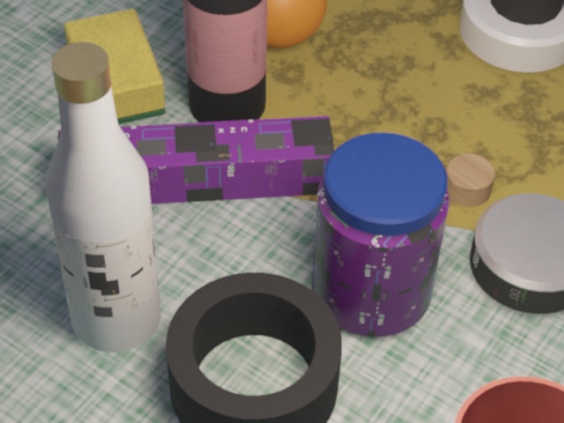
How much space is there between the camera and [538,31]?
0.970 m

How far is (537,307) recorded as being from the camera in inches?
32.51

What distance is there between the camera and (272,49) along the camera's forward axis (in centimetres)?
100.2

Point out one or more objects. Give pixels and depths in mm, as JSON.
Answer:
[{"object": "box", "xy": [233, 158], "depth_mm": 869}]

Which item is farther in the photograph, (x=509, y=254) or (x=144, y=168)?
(x=509, y=254)

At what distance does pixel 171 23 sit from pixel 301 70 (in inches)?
4.72

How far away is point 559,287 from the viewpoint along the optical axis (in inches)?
31.99

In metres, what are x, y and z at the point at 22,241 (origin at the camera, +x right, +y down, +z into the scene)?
(-0.182, 0.021, 0.871)

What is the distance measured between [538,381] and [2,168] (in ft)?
1.434

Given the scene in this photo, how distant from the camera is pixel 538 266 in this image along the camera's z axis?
820 millimetres

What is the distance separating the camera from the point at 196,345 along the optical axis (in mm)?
781

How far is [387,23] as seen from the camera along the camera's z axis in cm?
102.6

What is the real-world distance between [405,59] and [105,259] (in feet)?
1.195

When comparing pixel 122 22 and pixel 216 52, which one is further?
pixel 122 22

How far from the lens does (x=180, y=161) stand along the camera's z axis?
0.866m

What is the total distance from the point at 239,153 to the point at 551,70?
0.283 m

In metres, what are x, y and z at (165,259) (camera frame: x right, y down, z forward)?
(-0.081, 0.033, 0.863)

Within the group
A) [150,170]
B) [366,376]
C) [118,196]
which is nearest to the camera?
[118,196]
